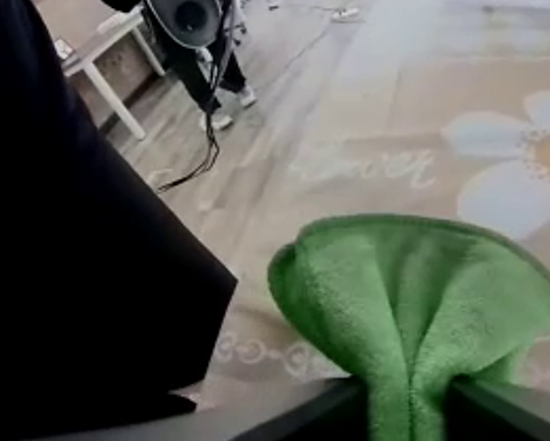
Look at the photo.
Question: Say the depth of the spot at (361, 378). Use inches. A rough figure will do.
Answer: 4

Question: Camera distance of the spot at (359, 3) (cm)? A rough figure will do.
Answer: 263

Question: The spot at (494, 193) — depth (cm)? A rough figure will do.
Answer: 17

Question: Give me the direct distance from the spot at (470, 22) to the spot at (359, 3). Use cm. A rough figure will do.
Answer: 296

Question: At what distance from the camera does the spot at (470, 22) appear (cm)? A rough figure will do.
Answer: 32

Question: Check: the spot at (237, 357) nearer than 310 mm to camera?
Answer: yes

